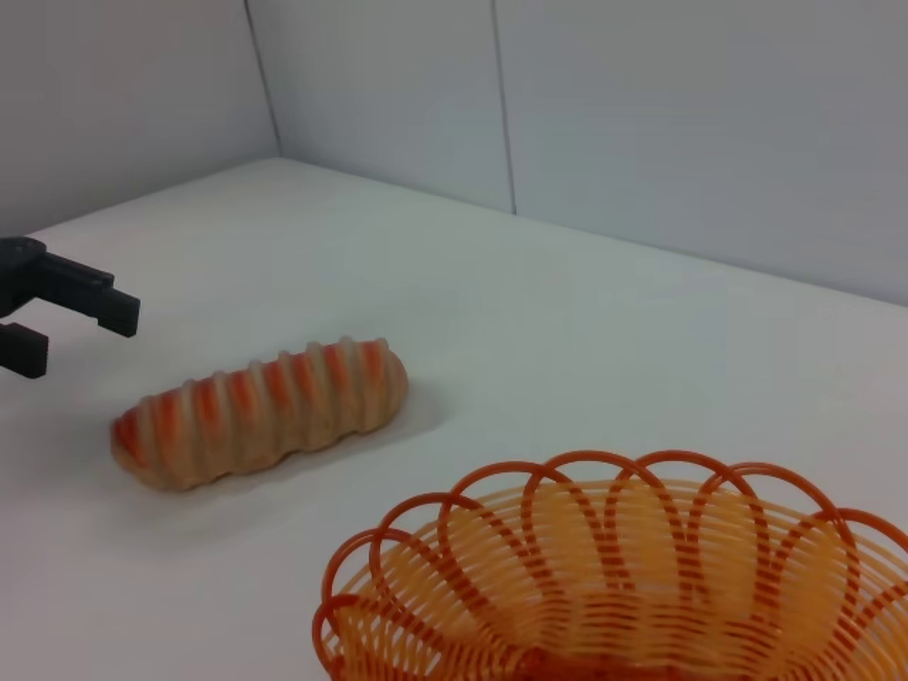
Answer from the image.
Would the loaf be in the half of this photo touching the neighbouring image if the neighbour went on the right?
No

If a pan meant to centre the loaf went the right way but far too far, which edge of the view would the loaf drift toward, left or right?
Right

